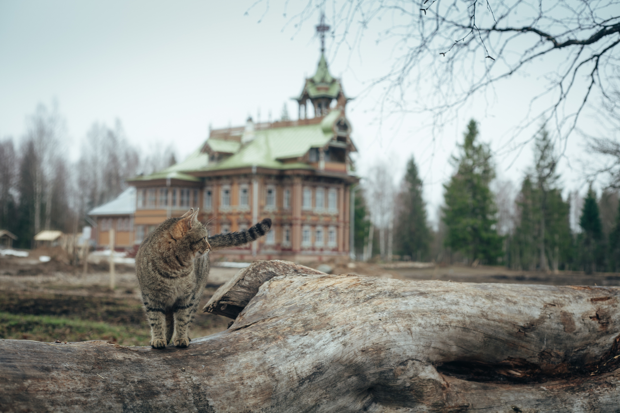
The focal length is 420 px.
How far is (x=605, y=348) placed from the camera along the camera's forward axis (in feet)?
12.9

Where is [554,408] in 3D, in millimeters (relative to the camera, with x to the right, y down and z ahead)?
(1917, 1583, 3299)

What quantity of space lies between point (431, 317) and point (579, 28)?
3093mm

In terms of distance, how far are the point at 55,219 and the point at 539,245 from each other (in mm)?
55291

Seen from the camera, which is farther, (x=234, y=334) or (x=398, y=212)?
(x=398, y=212)

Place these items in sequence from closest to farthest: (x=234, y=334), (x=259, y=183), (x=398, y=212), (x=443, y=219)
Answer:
1. (x=234, y=334)
2. (x=259, y=183)
3. (x=443, y=219)
4. (x=398, y=212)

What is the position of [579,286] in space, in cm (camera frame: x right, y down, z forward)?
(268, 79, 420)

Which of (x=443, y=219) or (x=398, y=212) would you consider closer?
(x=443, y=219)

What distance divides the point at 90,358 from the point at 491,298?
317 centimetres

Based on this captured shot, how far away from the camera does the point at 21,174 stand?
50406 mm

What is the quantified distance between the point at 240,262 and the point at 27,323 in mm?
21359

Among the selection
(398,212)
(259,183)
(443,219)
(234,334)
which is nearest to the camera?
(234,334)

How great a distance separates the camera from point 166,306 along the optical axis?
11.9 feet

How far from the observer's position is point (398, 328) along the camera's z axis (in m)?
3.27

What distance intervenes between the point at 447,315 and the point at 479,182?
133ft

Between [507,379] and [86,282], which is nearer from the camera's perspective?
[507,379]

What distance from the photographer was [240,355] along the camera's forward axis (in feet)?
9.59

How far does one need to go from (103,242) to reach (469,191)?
1482 inches

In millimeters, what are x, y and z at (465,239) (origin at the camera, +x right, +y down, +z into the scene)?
(15436, 3249, 41781)

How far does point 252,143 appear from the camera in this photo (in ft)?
113

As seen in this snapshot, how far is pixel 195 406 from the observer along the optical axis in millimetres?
2553

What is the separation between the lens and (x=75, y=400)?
2.25 meters

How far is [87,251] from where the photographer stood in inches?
838
